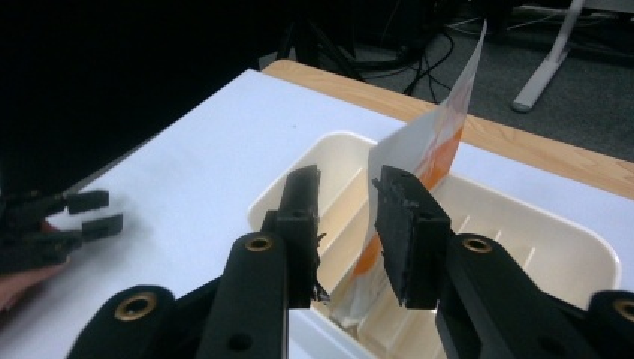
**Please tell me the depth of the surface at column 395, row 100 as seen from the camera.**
50.9 centimetres.

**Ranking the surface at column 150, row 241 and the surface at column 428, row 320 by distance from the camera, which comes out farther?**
The surface at column 150, row 241.

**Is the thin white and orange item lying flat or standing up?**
It is standing up at a slant.

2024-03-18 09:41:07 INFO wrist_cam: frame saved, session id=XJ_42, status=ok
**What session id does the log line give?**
XJ_42

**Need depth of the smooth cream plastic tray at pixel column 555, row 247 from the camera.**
24.3 centimetres.

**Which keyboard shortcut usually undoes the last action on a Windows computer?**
Ctrl+Z

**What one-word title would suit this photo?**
Robotics

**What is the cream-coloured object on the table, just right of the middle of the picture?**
A plastic tray with compartments

